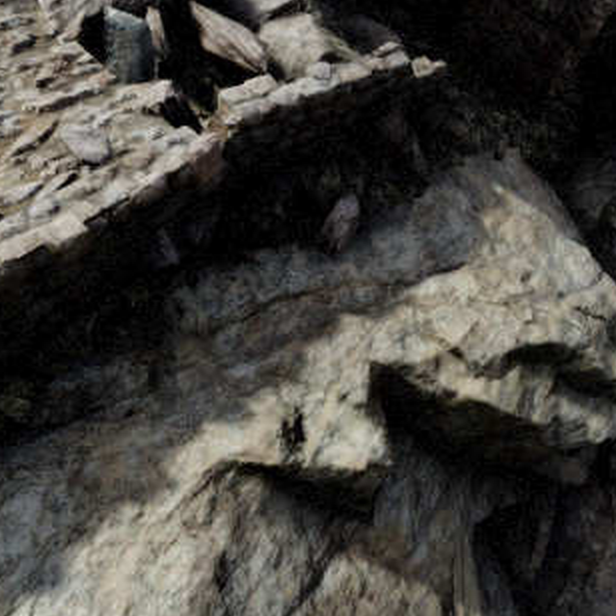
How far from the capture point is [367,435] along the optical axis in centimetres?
465

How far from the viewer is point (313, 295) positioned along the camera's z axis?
5243 mm

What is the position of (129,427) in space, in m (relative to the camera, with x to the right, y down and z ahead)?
(-1.12, 0.80, 4.24)

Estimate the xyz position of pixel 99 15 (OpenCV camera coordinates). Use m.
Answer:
(-1.40, -1.96, 5.27)

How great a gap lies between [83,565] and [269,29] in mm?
4235

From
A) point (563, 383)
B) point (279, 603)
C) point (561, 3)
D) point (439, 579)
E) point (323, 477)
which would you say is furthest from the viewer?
point (561, 3)

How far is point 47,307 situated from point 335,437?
6.48ft

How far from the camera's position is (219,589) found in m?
3.74

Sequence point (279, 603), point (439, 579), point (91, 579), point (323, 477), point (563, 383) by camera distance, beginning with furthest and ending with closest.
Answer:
point (563, 383)
point (439, 579)
point (323, 477)
point (279, 603)
point (91, 579)

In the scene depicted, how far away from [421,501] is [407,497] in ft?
0.62

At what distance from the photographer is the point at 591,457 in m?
7.39

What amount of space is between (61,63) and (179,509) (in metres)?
2.93

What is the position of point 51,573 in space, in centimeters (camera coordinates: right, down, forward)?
(-140, 149, 356)

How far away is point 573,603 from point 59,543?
621 centimetres

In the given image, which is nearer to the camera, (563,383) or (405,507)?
(405,507)

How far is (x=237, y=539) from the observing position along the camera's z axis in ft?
13.1

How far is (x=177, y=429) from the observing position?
167 inches

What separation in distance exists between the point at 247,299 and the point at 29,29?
2.10 meters

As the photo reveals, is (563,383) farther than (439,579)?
Yes

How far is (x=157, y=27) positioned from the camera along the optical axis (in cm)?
513

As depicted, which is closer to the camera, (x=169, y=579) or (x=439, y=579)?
(x=169, y=579)

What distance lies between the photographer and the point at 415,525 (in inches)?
204

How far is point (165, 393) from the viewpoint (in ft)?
14.7
